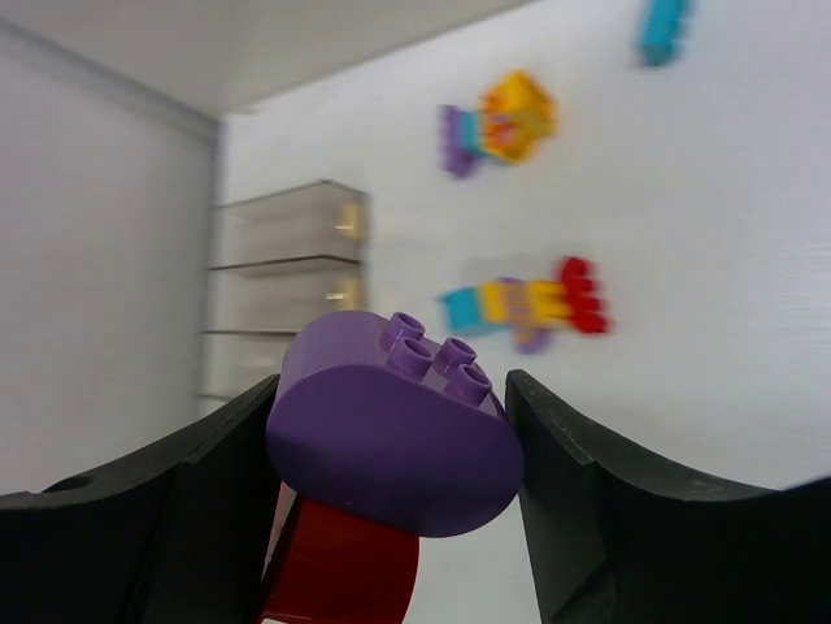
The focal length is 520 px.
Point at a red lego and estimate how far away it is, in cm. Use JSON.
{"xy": [344, 566], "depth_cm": 11.3}
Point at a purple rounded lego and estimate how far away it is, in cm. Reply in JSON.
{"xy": [391, 436], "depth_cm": 11.4}
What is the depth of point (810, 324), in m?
0.324
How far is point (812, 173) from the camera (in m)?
0.329
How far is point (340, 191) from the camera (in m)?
0.532
